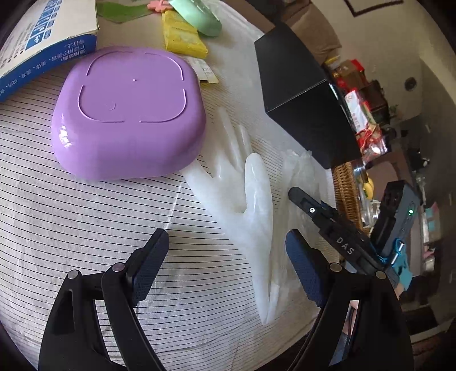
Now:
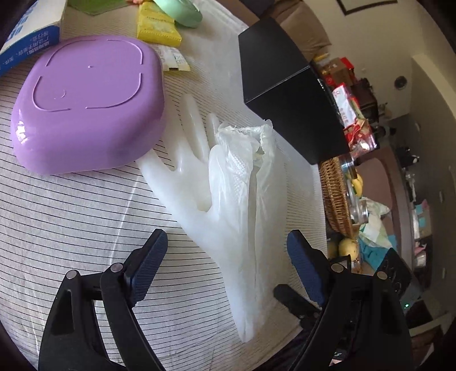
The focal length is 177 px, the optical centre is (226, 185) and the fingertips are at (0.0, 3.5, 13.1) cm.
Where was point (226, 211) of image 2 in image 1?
[259, 214]
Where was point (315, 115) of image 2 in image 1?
[329, 123]
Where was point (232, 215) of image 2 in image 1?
[264, 216]
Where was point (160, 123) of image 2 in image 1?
[204, 137]
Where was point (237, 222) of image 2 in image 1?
[268, 223]
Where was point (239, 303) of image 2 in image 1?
[263, 296]
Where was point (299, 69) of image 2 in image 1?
[316, 83]
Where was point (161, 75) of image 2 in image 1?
[200, 91]
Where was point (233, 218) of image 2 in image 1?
[264, 219]
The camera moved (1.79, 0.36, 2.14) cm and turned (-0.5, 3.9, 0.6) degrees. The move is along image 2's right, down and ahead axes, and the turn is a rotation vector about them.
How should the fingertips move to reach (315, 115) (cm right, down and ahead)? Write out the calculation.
Same point in image 1: (329, 123)
Lens distortion: too large to triangulate
Estimated depth ≈ 26.0 cm
Right of the camera ≈ 15.2 cm
Down from the camera ≈ -12.0 cm
From the fingertips = (right, down, depth) - fingertips = (15.2, -12.0, 26.0) - (0.0, 3.5, 13.1) = (15.2, -15.5, 12.9) cm
If I closed now, would that point be between the fingertips? no
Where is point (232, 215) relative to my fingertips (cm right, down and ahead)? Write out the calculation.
Same point in image 1: (264, 216)
Lens distortion: small
Without the rotation = (264, 216) rotated by (0.5, -3.9, -0.6) degrees = (252, 214)
Disparity in x = 252 - 232 = 20 px
Pixels from centre = 252 - 226 = 26 px
Depth = (focal length * move right - pixels from centre * move ahead) / disparity = (177 * 1.79 - 26 * 2.14) / 20 = (316.83 - 55.64) / 20 = 261.19 / 20 = 13.1 cm
Right of the camera = (x - centre x) * depth / focal length = (232 - 226) * 13.1 / 177 = 0.4 cm
Down from the camera = (y - centre y) * depth / focal length = (215 - 185) * 13.1 / 177 = 2.2 cm
From the fingertips = (right, down, depth) - fingertips = (0.4, 2.2, 13.1) - (0.0, 3.5, 13.1) = (0.4, -1.3, 0.0) cm
If I closed now, would that point be between the fingertips? maybe
